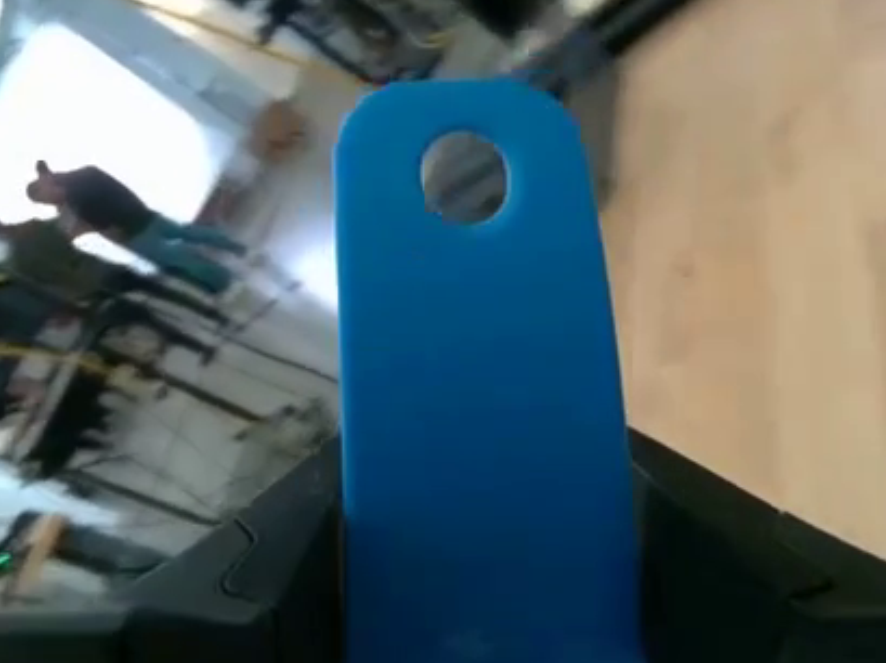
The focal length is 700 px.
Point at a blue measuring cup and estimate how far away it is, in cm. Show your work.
Position in the image: (490, 516)
Endpoints: (343, 402), (621, 396)
Apparent size = √((621 − 343)² + (402 − 396)²) = 278 px
Real size ≈ 3.3 cm
Distance from the camera = focal length × real size ÷ apparent size = 700 × 3.3 ÷ 278 = 8.3 cm
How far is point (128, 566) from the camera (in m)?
2.359
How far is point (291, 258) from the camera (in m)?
4.333
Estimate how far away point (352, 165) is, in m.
0.093
